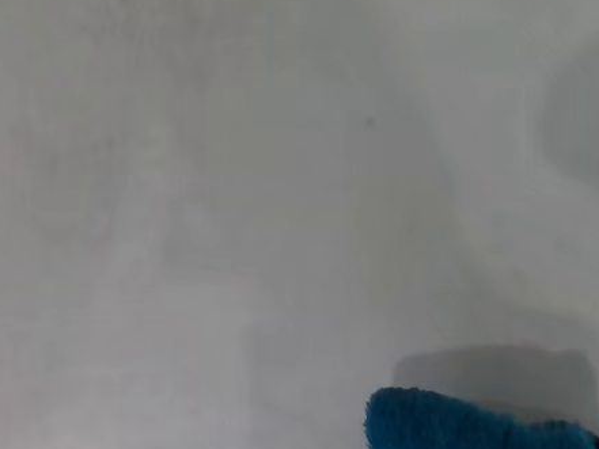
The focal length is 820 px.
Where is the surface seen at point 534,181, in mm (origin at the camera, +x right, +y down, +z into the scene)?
(63, -12, 220)

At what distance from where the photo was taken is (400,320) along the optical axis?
0.724ft

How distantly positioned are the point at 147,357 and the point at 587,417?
0.119 meters

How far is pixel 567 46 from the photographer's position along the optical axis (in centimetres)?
21.9

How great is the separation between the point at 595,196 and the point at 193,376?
0.390 ft

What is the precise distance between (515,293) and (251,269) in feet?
0.235

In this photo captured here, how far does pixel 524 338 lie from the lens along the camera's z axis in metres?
0.219

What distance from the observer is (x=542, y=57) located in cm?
22.0

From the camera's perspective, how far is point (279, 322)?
0.222 metres

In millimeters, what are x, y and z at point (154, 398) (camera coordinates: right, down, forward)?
(-39, 47, 224)

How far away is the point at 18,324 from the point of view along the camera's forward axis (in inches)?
8.87

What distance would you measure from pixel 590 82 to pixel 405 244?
6.6 centimetres

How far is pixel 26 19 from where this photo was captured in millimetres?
225

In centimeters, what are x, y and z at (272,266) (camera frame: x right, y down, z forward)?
(-0.7, 1.1, 22.2)

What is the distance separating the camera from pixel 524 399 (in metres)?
0.219

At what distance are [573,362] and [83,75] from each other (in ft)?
0.499

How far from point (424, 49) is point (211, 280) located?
3.33 inches

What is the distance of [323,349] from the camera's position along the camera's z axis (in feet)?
0.727
